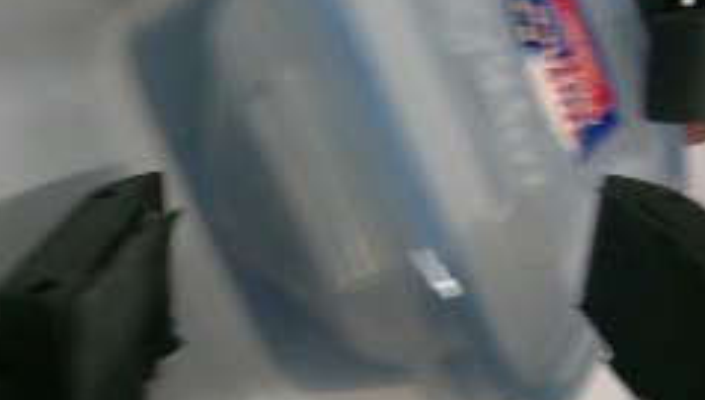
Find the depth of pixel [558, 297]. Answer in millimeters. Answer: The depth of pixel [558, 297] is 90 mm.
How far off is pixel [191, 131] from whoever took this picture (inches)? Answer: The camera sees pixel [191, 131] at a depth of 4.2 in.
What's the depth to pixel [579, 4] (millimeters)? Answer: From where the picture was taken, pixel [579, 4] is about 139 mm away.
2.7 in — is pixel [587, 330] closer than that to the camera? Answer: No.
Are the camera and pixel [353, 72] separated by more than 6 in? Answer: No.
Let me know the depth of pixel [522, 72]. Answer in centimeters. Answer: Pixel [522, 72] lies at roughly 11.0 cm from the camera.
